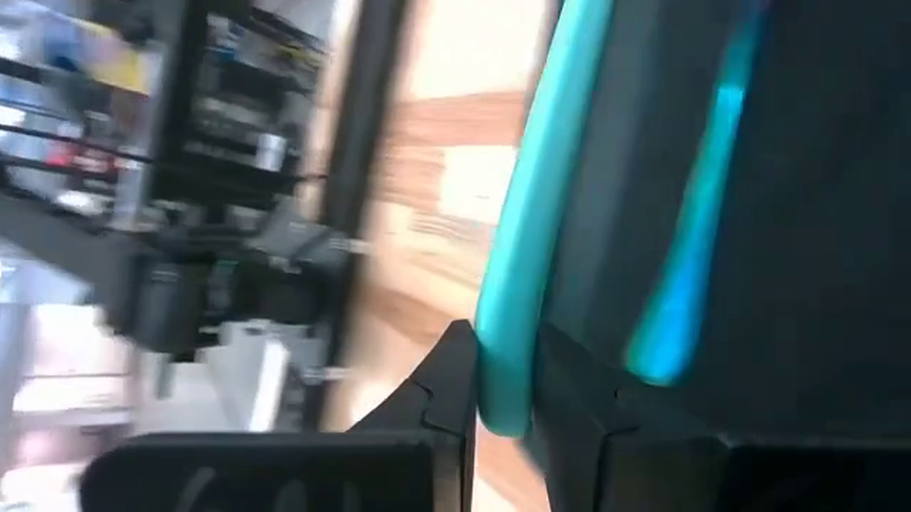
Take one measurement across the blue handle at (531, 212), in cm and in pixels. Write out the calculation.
Physical size ≈ 1.2 cm
Edge pixels: (502, 207), (561, 218)
Apparent size = √((561 - 502)² + (218 - 207)²) = 60 px
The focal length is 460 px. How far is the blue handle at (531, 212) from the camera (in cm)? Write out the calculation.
Depth = focal length × physical size / apparent size = 460 × 1.2 / 60 = 9.2 cm
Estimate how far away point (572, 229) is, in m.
0.208
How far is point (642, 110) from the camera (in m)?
0.188
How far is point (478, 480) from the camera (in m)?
0.237
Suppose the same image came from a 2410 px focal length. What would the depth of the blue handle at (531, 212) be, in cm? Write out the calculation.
Depth = focal length × physical size / apparent size = 2410 × 1.2 / 60 = 48.2 cm
